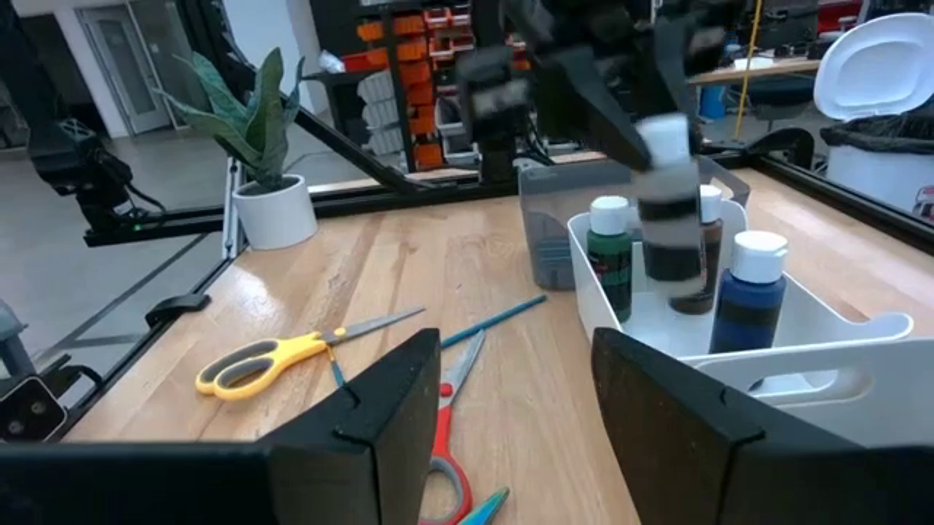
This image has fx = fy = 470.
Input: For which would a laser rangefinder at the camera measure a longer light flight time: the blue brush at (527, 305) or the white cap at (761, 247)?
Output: The blue brush
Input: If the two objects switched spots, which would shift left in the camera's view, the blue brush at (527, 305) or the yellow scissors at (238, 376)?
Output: The blue brush
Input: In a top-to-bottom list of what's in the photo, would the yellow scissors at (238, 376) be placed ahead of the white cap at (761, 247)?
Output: No
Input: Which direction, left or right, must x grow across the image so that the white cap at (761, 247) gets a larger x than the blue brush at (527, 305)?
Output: Right
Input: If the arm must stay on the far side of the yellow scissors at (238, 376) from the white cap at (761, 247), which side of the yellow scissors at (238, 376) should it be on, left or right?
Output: Left
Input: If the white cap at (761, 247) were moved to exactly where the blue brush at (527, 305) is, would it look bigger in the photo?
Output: No
